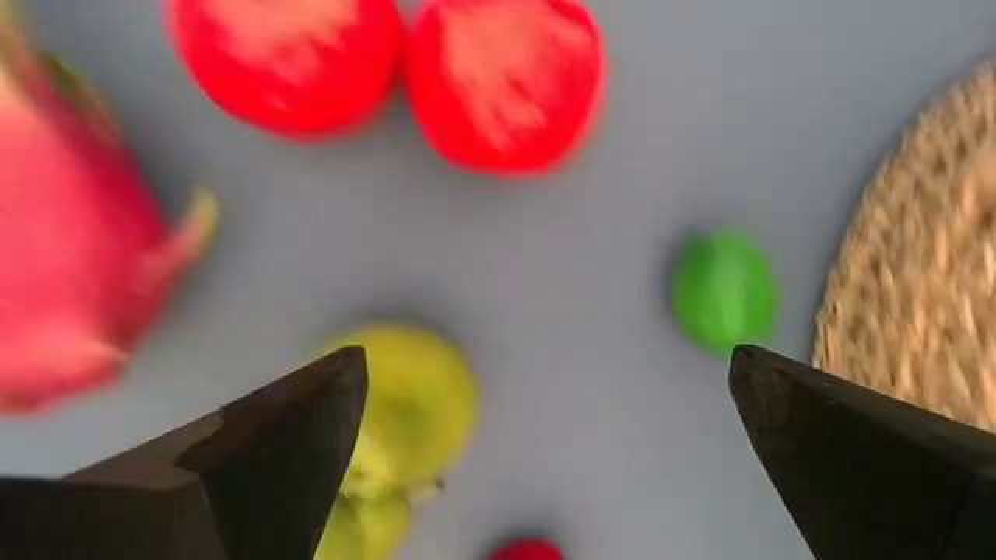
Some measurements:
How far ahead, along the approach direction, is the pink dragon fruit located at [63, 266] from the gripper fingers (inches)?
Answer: 2.2 in
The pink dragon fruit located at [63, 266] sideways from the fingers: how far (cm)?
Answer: 15.1 cm to the left
